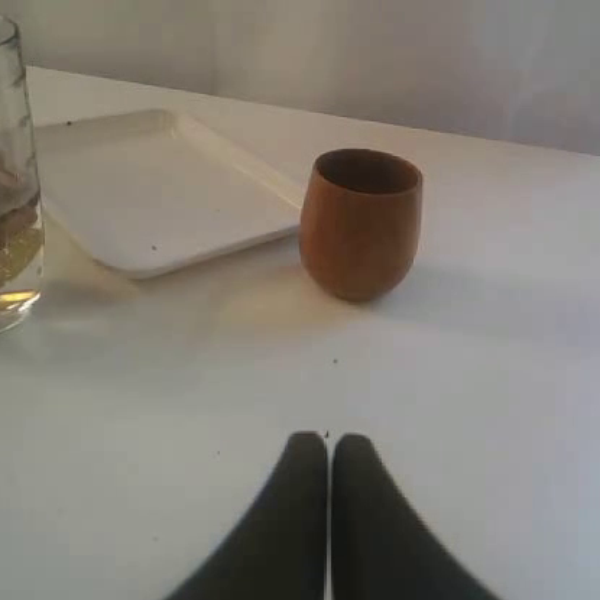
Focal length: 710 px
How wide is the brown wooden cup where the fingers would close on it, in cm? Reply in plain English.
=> Around 7.1 centimetres, I'd say.
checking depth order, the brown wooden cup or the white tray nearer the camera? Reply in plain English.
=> The brown wooden cup, it seems.
